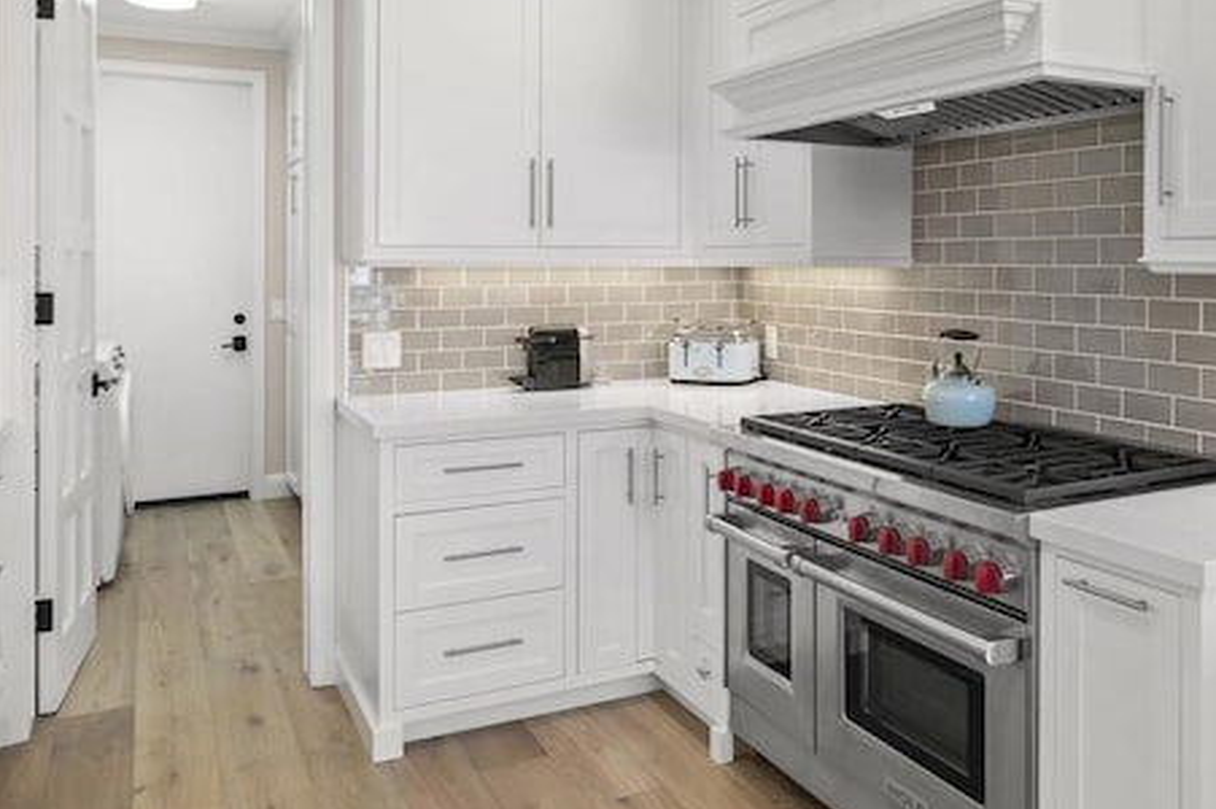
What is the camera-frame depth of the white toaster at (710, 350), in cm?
397.5
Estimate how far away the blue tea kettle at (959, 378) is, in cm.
280.1
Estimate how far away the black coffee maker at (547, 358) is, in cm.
384.2
